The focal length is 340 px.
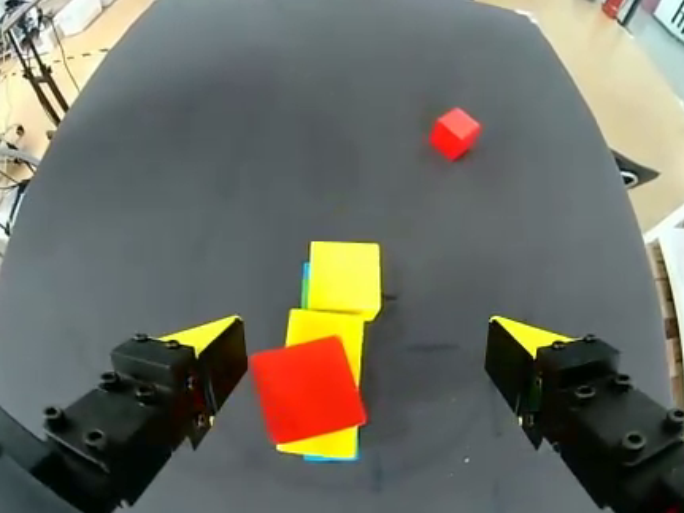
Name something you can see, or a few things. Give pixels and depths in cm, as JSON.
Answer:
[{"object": "yellow cubes", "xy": [345, 278], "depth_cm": 14.0}, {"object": "red cube", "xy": [308, 388], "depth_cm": 11.4}]

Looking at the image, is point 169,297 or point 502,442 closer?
point 502,442

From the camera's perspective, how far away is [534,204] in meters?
0.256

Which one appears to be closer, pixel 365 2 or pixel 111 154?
pixel 111 154

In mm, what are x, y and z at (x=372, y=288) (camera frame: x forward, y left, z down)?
(139, -12, 13)

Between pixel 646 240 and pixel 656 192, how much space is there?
1.444ft

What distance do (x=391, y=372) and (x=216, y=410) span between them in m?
0.140

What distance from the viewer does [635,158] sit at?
4.104ft

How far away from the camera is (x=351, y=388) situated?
0.377 feet

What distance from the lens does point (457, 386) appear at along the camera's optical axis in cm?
20.2

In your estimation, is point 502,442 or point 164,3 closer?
point 502,442

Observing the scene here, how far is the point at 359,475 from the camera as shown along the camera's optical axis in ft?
0.592

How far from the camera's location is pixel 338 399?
113 millimetres

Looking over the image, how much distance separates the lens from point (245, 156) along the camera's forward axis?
266 millimetres

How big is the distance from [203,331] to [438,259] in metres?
0.181

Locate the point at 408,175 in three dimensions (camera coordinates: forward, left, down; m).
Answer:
(0.263, -0.054, -0.065)

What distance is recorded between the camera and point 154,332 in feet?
0.689

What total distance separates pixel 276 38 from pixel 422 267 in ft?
1.026
